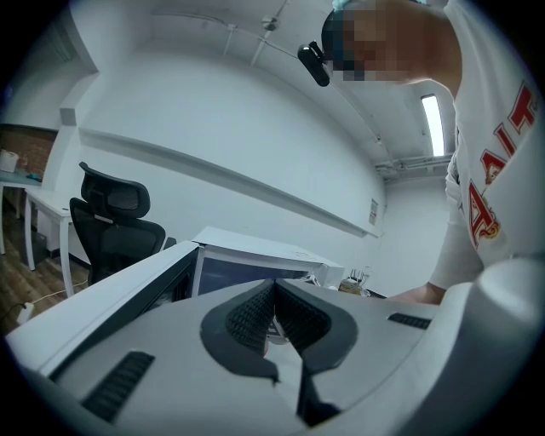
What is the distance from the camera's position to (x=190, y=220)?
114.2 cm

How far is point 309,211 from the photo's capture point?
179.0 centimetres

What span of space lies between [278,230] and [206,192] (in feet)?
3.05

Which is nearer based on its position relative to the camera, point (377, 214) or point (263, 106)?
point (263, 106)

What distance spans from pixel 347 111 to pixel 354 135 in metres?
0.58

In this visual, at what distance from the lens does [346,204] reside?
6.389ft

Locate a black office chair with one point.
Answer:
(115, 225)

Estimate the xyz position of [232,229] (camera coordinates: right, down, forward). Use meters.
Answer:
(-0.434, 0.128, 1.331)

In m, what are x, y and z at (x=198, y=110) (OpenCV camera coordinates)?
(-0.733, -1.067, 0.949)

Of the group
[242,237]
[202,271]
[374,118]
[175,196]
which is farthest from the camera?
[374,118]

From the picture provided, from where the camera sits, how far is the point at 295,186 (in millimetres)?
1476

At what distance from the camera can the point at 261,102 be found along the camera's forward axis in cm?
122.5

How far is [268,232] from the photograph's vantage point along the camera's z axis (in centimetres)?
152.3

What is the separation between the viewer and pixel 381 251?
2665 millimetres

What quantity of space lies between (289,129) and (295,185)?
2.377 ft

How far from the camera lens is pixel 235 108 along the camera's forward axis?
1.11 meters

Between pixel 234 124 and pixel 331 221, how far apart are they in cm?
192.2
